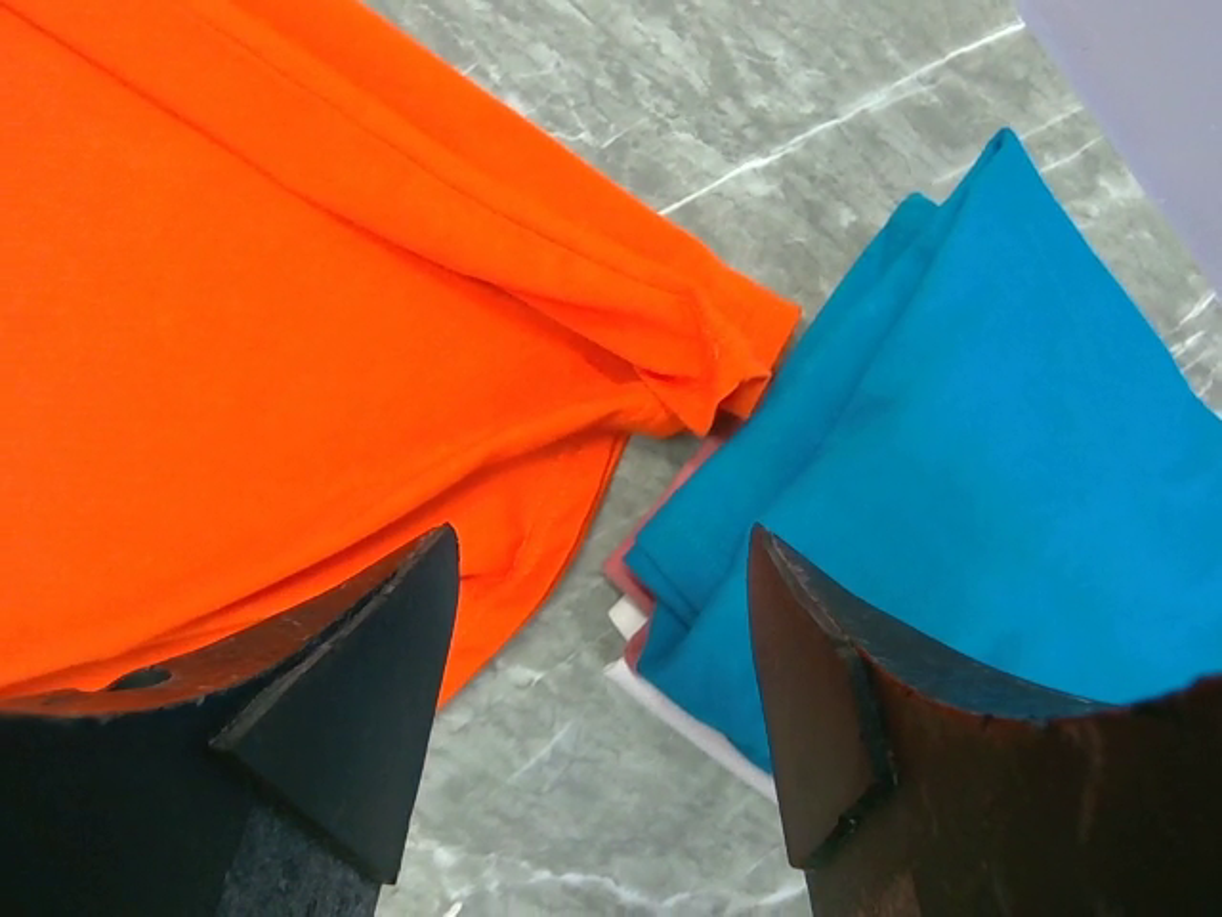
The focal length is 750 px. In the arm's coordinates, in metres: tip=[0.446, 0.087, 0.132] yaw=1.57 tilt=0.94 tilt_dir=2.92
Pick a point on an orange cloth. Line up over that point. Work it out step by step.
Orange cloth: pixel (329, 314)
Going straight down, the gripper lands at: (517, 518)
Offset right in the image ≈ -0.062 m
Offset up in the image ≈ 0.068 m
Image right, in the arm's axes = (cos(yaw), sin(yaw)) = (cos(1.57), sin(1.57)) = (0.001, 1.000)
Image up, in the arm's axes = (-sin(yaw), cos(yaw)) = (-1.000, 0.001)
Move = offset right × image right + offset up × image up = -0.062 × (0.001, 1.000) + 0.068 × (-1.000, 0.001) = (-0.068, -0.062) m
Target = tip + move = (0.446, 0.087) + (-0.068, -0.062) = (0.378, 0.025) m
Distance to move = √((-0.068)² + (-0.062)²) = 0.092 m
Lined up before moving (within 0.02 m)? 0.092 ≥ 0.02, so no
